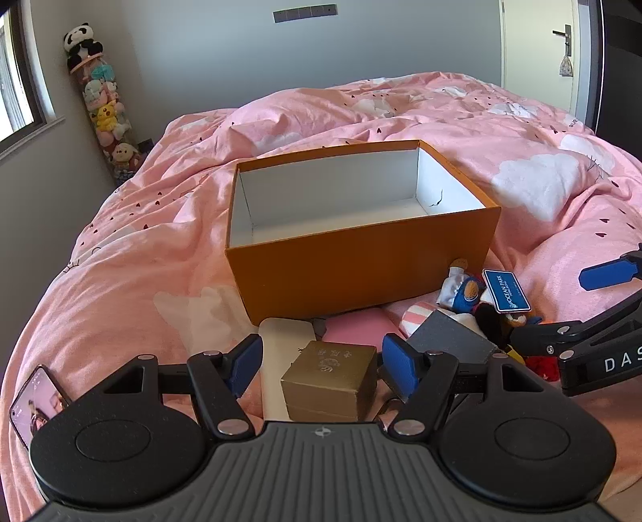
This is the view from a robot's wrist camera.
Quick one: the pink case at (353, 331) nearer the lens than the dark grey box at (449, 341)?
No.
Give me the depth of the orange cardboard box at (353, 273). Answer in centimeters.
Maybe 31 centimeters.
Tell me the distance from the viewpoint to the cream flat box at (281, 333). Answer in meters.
Around 0.32 meters.
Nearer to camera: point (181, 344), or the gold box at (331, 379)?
The gold box at (331, 379), by the look of it.
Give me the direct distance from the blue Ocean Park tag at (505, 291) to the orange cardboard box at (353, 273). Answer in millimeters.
About 158 millimeters, straight-line.
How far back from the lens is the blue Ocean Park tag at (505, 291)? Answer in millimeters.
Maybe 253 millimeters.
